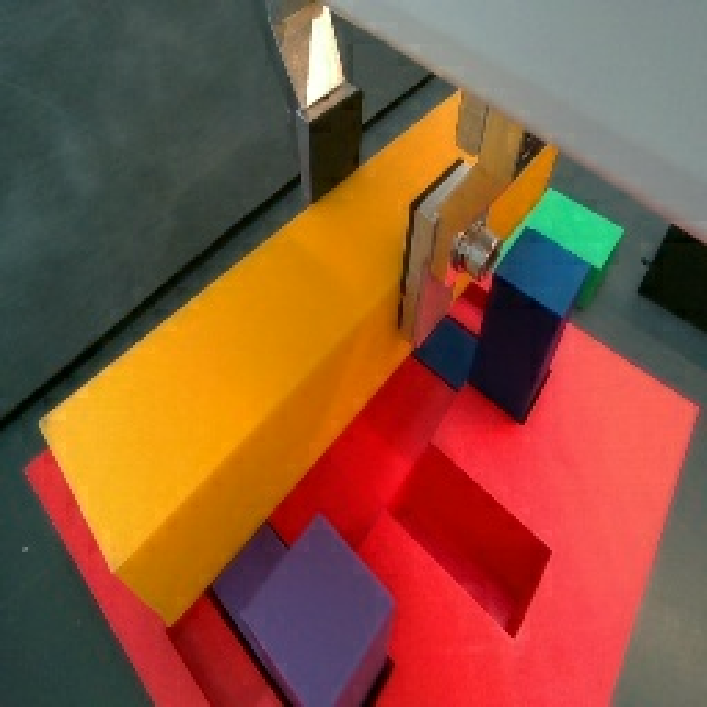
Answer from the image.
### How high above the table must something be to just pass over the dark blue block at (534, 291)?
4.3 inches.

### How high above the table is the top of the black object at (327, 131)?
6.6 inches.

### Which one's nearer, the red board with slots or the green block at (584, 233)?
The red board with slots.

